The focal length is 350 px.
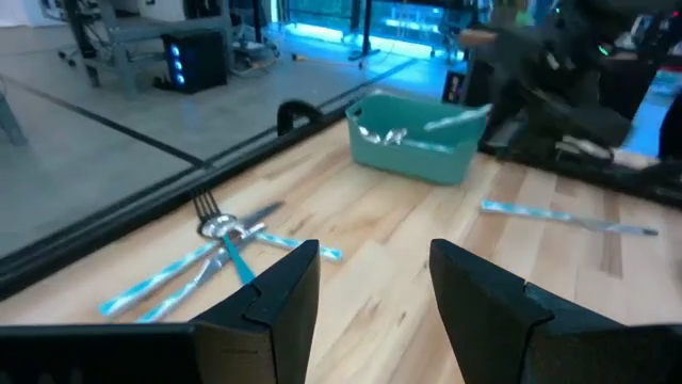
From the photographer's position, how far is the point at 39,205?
5.630 ft

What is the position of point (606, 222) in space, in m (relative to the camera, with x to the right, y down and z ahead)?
(0.351, 0.036, 0.457)

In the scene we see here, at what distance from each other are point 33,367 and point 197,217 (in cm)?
41.6

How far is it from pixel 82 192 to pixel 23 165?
535 millimetres

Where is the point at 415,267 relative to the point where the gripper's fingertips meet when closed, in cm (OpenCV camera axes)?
(6.6, 5.9, 26.4)

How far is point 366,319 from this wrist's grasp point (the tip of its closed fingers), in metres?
0.228

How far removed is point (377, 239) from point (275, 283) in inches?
13.43

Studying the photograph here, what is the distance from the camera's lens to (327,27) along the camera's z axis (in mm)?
4752

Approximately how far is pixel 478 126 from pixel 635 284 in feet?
0.916

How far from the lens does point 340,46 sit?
4525 millimetres

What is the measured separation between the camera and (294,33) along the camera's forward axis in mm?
4917

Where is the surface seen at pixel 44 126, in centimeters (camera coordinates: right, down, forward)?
(-214.2, -49.0, 243.5)

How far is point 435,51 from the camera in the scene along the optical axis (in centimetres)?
419.1

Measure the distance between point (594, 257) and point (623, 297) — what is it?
0.190ft

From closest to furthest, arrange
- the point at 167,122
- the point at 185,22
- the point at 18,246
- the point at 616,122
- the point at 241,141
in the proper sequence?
the point at 616,122
the point at 18,246
the point at 241,141
the point at 167,122
the point at 185,22

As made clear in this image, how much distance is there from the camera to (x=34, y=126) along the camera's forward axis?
7.962 feet

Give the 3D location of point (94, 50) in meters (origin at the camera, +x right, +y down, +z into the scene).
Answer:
(-2.246, -1.296, 3.065)

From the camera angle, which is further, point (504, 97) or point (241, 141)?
point (241, 141)

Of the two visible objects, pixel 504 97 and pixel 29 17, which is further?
pixel 29 17

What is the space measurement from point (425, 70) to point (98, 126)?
318.4 cm

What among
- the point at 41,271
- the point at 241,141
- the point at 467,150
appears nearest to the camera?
the point at 41,271

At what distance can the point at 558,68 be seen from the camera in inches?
12.04

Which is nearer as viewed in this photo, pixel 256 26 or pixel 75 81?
pixel 75 81

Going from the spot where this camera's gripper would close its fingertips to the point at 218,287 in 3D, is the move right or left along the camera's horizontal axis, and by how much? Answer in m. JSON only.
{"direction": "left", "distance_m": 0.133}

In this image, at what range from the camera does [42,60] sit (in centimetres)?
358.8

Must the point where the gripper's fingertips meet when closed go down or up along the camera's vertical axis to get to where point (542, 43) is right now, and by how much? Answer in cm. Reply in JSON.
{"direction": "up", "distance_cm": 14.3}

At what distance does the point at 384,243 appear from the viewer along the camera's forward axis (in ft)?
1.320
